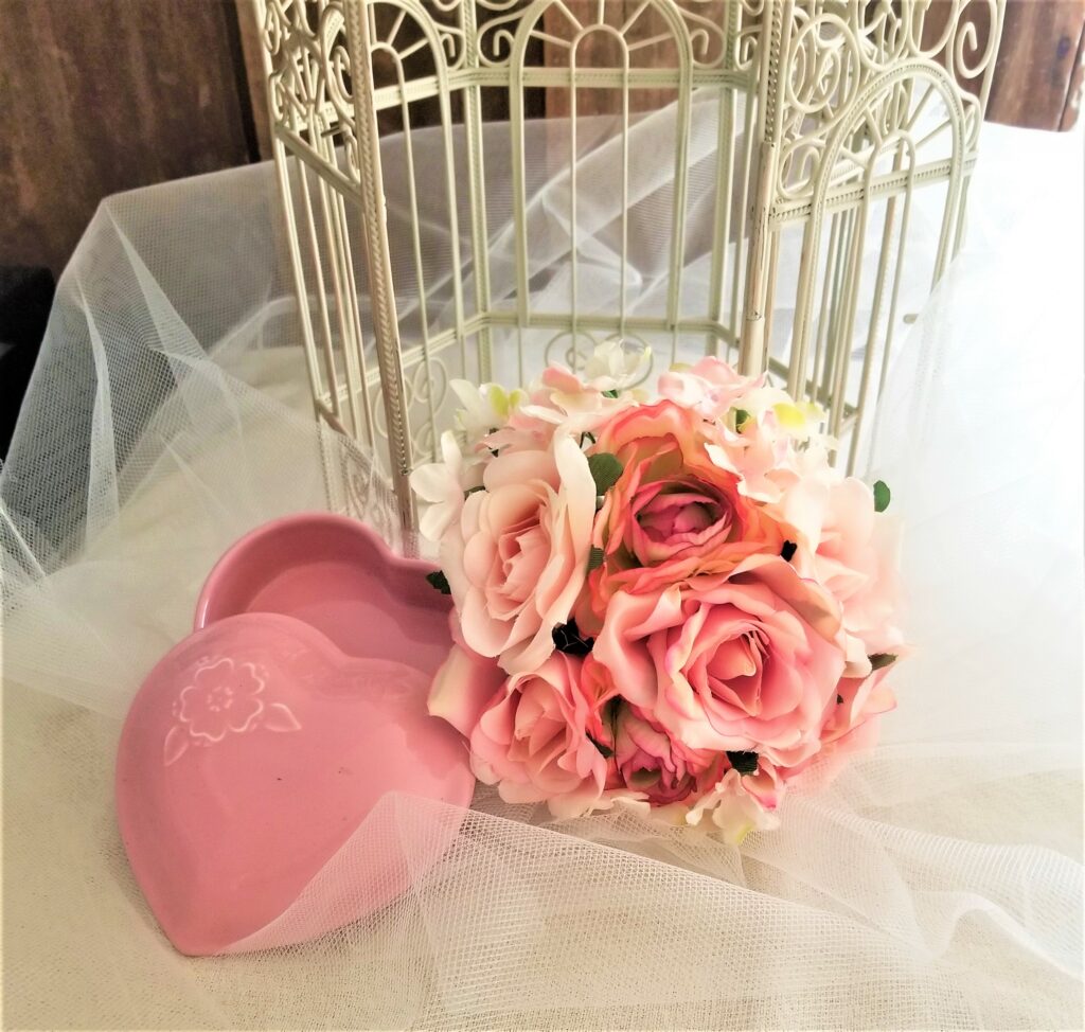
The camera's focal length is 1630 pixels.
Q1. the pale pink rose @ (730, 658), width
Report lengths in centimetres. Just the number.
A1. 9.6

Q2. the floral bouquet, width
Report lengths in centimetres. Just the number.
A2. 21.2

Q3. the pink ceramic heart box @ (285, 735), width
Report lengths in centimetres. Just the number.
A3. 14.1

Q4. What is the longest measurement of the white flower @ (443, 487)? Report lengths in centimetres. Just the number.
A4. 4.5

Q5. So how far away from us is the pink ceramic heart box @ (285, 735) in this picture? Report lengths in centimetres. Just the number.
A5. 66.6

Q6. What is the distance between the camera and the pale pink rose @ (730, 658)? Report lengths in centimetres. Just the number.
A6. 62.6

